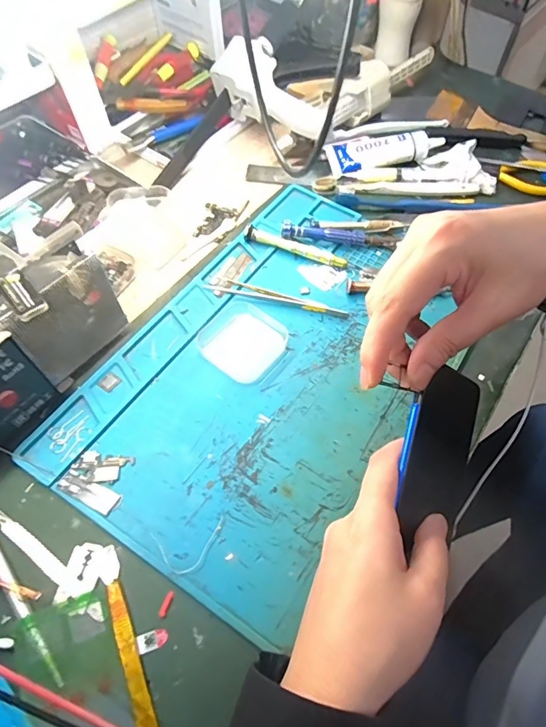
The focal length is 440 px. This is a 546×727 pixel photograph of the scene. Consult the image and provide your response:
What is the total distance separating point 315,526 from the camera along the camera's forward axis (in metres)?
0.31

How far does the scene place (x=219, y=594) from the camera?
0.29m

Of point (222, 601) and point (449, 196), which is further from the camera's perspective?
point (449, 196)

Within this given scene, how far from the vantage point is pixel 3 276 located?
31.2 centimetres

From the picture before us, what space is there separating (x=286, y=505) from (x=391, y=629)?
5.04 inches

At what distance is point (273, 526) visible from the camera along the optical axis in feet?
1.01

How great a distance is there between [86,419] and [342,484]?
0.20 m

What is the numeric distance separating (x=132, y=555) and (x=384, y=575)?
175mm

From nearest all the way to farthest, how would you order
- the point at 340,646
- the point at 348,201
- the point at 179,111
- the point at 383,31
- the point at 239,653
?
the point at 340,646 < the point at 239,653 < the point at 348,201 < the point at 179,111 < the point at 383,31

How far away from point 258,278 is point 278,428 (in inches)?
5.98

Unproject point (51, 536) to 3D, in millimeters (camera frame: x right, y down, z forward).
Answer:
(-149, 119, 311)

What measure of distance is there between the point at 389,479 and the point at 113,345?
0.868ft

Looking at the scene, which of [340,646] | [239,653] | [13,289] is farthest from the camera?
[13,289]

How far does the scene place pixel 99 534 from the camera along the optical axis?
0.31 meters

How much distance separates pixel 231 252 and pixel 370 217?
0.15 metres

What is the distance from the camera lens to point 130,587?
29.1cm

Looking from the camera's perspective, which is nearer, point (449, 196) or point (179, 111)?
point (449, 196)

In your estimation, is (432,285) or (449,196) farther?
(449,196)

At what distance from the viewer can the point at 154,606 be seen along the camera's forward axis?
0.28 m

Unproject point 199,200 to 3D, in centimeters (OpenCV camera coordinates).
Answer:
(-7.5, -17.1, 48.4)

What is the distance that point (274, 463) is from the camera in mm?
331

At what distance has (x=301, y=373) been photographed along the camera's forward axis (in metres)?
0.37

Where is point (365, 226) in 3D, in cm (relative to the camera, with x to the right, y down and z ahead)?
(9.5, -13.7, 44.9)
